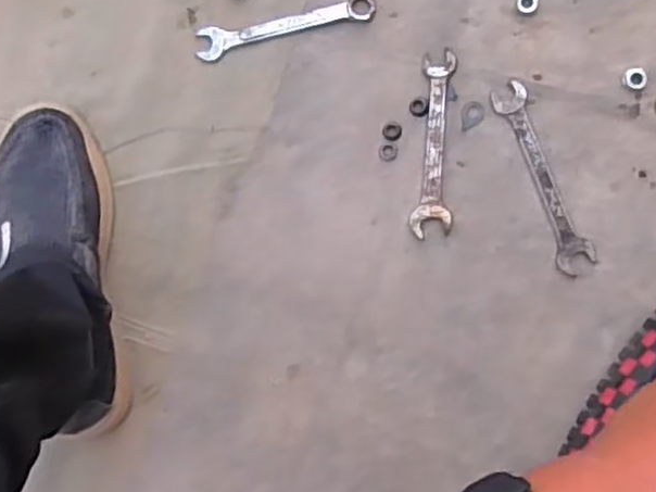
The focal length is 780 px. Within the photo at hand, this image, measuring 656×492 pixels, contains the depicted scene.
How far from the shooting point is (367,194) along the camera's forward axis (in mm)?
638

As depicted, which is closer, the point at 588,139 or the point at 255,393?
the point at 588,139

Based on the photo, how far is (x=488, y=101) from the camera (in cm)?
61.1

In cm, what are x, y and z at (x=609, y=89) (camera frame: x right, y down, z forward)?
(22.3, -12.4, 59.6)

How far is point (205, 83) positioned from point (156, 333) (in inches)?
8.53

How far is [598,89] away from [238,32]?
0.983 feet

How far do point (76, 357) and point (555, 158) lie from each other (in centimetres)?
38.2

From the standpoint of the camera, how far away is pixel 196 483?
0.67 m

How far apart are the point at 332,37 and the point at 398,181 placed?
132mm

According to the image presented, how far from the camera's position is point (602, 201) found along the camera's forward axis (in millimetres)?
605

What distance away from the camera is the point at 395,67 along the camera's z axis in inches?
24.51

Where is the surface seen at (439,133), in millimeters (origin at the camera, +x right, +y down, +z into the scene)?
(91, -92, 620)

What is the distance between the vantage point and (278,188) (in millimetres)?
650

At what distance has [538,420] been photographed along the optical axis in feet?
2.03

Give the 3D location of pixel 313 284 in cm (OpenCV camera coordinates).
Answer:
(-1.1, 3.0, 65.0)

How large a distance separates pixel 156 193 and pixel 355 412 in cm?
24.6

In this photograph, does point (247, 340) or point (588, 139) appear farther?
point (247, 340)

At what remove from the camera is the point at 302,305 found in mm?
652

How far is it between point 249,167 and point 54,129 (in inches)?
6.36

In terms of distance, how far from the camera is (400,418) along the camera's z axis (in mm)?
633
